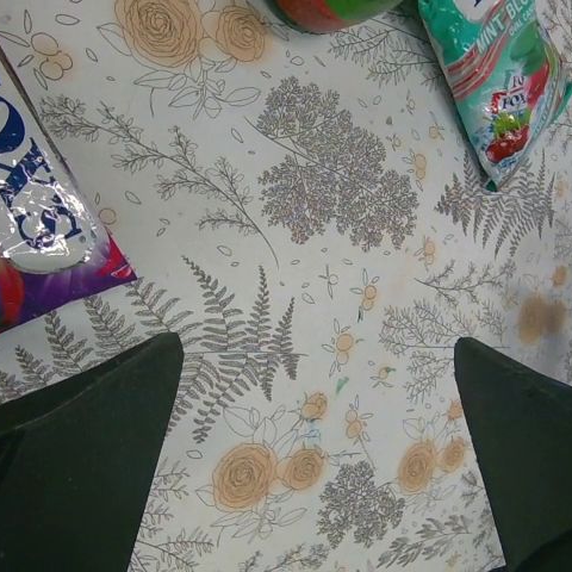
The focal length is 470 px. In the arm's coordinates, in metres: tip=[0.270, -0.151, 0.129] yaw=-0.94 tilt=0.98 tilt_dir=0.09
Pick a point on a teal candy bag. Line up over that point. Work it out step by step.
Teal candy bag: at (511, 86)
Going straight down, the gripper lands at: (187, 310)
Gap right in the picture ≈ 0.206 m
Gap up in the picture ≈ 0.140 m
Picture right, in the arm's axes = (cos(yaw), sin(yaw)) = (cos(-0.94), sin(-0.94)) = (0.590, -0.808)
Picture up, in the arm's axes = (-sin(yaw), cos(yaw)) = (0.808, 0.590)
Move = gap right × picture right + gap up × picture up = 0.206 × (0.590, -0.808) + 0.140 × (0.808, 0.590) = (0.235, -0.084) m
Goal = tip + move = (0.270, -0.151) + (0.235, -0.084) = (0.505, -0.235) m
Length of the move = √(0.235² + (-0.084)²) = 0.250 m
Already lined up (within 0.02 m)? 0.250 ≥ 0.02, so no
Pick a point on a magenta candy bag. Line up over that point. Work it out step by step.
Magenta candy bag: at (29, 249)
Going straight down, the gripper lands at: (187, 310)
Gap right in the picture ≈ -0.069 m
Gap up in the picture ≈ 0.031 m
Picture right, in the arm's axes = (cos(yaw), sin(yaw)) = (cos(-0.94), sin(-0.94)) = (0.590, -0.808)
Picture up, in the arm's axes = (-sin(yaw), cos(yaw)) = (0.808, 0.590)
Move = gap right × picture right + gap up × picture up = -0.069 × (0.590, -0.808) + 0.031 × (0.808, 0.590) = (-0.016, 0.074) m
Goal = tip + move = (0.270, -0.151) + (-0.016, 0.074) = (0.254, -0.077) m
Length of the move = √((-0.016)² + 0.074²) = 0.076 m
Already lined up (within 0.02 m)? 0.076 ≥ 0.02, so no
